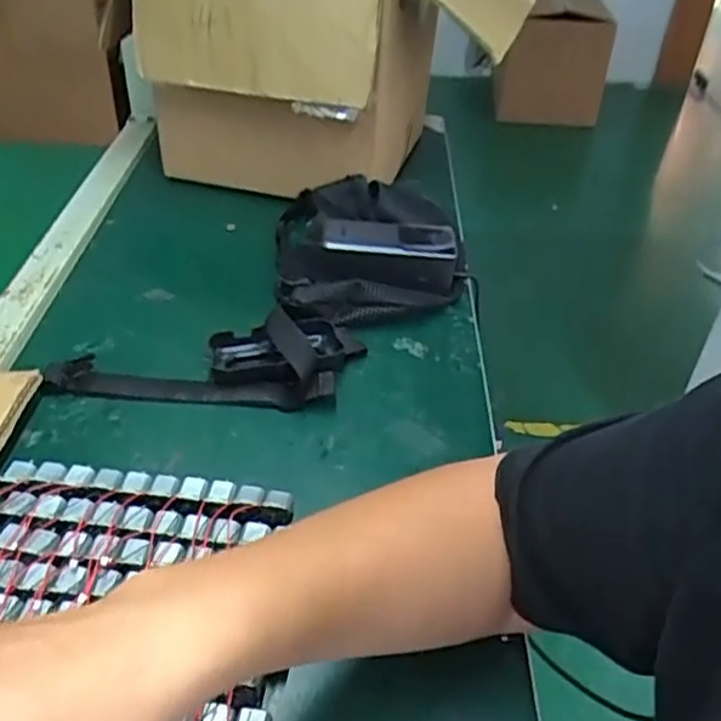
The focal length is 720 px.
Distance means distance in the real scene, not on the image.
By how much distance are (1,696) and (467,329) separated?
0.539m

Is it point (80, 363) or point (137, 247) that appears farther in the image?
point (137, 247)

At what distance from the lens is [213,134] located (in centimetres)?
78.7

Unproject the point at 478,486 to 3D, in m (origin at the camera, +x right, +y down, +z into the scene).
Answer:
(0.065, 0.069, 0.394)

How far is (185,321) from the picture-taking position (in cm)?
67.5

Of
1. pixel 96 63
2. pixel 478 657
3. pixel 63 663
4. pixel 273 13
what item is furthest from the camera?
pixel 96 63

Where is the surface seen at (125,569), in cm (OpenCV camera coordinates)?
(-14.4, 12.8, 44.0)

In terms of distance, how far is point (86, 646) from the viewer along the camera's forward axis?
0.239 m

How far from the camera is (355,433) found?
0.565 m

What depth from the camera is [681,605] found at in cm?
27.6

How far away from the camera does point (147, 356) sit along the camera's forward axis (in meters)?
0.628

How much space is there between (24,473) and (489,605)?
32.2cm

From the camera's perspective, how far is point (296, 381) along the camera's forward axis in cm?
58.4

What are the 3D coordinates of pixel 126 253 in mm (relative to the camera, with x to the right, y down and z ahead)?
(-239, -110, 737)

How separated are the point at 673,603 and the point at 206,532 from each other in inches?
11.30

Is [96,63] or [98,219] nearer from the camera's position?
[98,219]

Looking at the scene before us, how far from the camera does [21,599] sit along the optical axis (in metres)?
0.420

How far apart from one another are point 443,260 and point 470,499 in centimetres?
36.2

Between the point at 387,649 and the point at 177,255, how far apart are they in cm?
49.9

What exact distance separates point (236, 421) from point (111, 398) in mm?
105

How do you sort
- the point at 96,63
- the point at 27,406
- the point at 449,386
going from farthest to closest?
the point at 96,63 > the point at 449,386 > the point at 27,406

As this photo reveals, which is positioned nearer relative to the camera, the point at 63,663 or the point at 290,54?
the point at 63,663

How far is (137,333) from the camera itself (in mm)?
650
